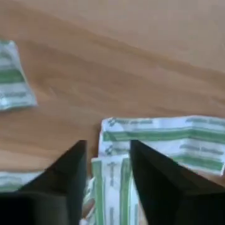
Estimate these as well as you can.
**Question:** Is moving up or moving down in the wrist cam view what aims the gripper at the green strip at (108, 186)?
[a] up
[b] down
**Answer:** b

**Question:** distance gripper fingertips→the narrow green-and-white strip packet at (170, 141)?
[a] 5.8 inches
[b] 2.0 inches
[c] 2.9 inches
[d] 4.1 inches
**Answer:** b

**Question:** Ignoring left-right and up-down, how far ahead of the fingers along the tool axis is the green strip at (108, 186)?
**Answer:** 1.0 inches

